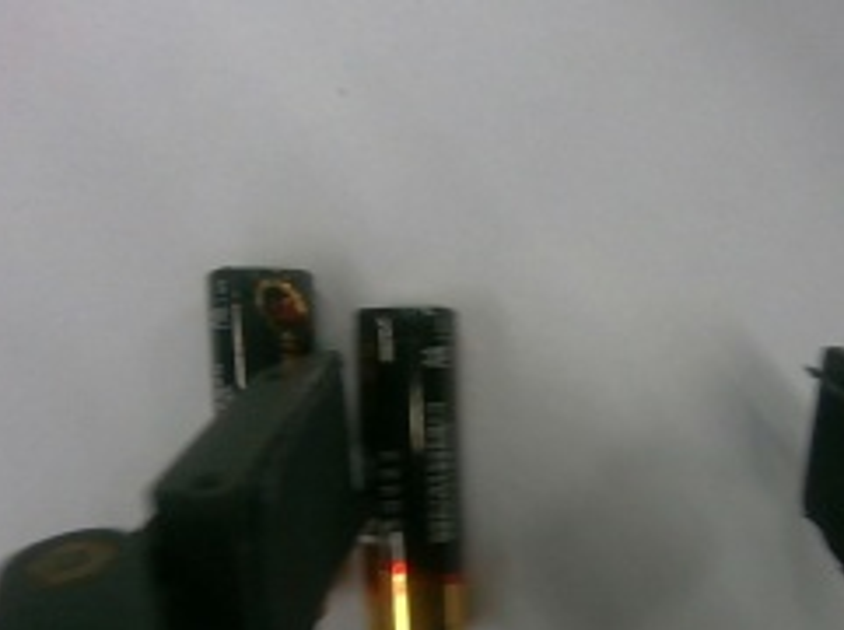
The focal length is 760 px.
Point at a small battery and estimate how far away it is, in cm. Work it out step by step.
Pixel: (407, 393)
Edge pixels: (366, 489), (457, 485)
Size in pixels = √((457 − 366)² + (489 − 485)²) = 91 px
Actual size ≈ 1.2 cm
Distance from the camera = focal length × actual size ÷ size in pixels = 760 × 1.2 ÷ 91 = 10.0 cm
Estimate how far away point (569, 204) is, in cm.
11.0
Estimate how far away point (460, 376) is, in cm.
11.3
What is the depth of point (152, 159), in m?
0.110
